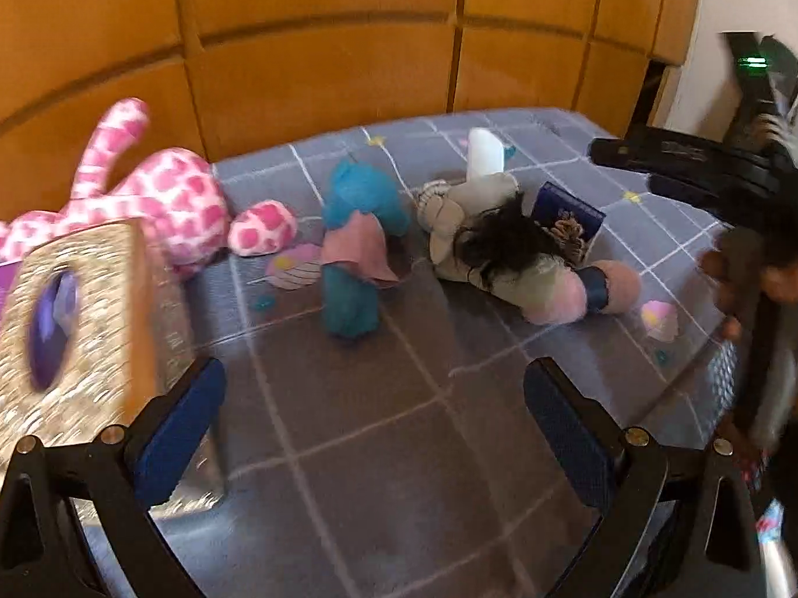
At what distance from the camera does the grey bedspread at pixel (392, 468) appear?
A) 88 mm
B) 188 mm
=> B
How broad is the pink spotted plush at pixel (265, 228)?
A) 44 mm
B) 25 mm
C) 8 mm
D) 14 mm
=> A
